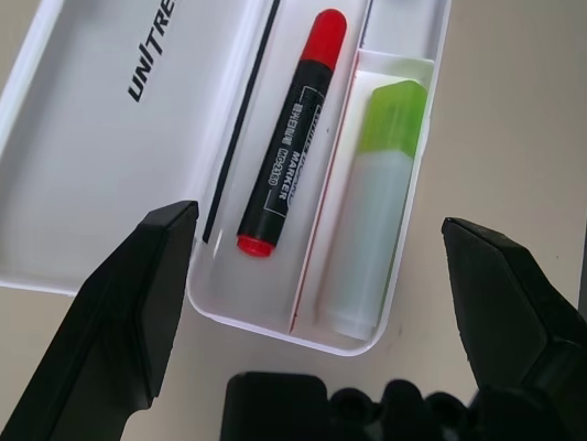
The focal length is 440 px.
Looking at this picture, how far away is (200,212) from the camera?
0.198 meters

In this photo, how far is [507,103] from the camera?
0.199m

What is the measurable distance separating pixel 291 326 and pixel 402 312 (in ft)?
0.154

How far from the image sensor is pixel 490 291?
9.5cm

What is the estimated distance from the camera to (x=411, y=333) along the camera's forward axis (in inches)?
7.06

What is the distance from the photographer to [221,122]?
201 millimetres

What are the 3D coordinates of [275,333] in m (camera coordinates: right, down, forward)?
(-0.007, 0.046, 0.180)

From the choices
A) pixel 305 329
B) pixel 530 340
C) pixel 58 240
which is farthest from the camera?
pixel 305 329

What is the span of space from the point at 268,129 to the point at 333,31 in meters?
0.057

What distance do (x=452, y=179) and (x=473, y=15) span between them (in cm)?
8.7

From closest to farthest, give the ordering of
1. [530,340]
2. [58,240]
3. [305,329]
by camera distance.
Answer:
1. [530,340]
2. [58,240]
3. [305,329]

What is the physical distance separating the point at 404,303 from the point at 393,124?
0.076 meters

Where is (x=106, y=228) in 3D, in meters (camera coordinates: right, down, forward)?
(-0.068, 0.003, 0.157)

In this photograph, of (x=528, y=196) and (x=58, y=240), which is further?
(x=528, y=196)

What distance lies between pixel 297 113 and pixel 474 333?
0.126m

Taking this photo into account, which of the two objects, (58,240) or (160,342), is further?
(58,240)

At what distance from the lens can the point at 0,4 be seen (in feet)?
0.822

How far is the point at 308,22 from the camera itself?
0.712ft

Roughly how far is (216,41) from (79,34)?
69 mm

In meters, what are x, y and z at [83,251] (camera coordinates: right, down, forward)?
(-0.073, 0.011, 0.150)

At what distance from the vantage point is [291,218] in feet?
0.642

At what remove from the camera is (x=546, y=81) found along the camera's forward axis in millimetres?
199

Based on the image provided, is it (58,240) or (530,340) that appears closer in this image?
(530,340)
